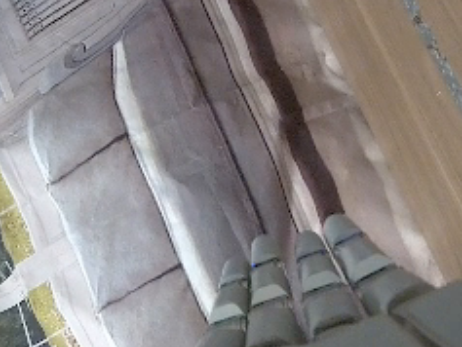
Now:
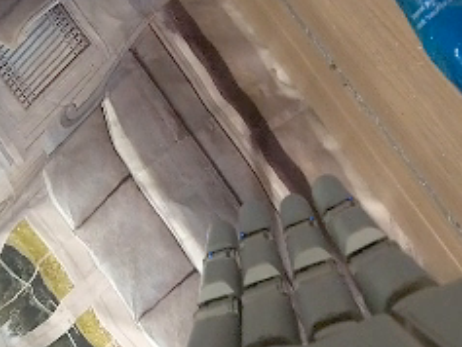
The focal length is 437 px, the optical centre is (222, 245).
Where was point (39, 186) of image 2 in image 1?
[21, 125]
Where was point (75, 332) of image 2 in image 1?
[26, 306]
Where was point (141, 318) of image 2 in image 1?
[103, 309]
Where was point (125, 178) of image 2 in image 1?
[120, 136]
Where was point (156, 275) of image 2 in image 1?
[133, 262]
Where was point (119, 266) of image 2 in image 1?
[92, 240]
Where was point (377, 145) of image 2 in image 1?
[450, 148]
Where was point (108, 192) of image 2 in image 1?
[96, 148]
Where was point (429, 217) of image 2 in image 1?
out of view
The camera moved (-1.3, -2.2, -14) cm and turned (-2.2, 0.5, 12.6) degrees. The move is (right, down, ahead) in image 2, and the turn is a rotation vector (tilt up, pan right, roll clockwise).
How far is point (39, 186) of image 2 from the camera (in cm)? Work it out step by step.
Same point in image 1: (21, 125)
Lens distortion: small, but non-square pixels can throw off triangulation
Depth: about 80.3 cm
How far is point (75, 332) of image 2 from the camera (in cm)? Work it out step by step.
Same point in image 1: (26, 306)
Lens distortion: small, but non-square pixels can throw off triangulation
Depth: about 85.2 cm
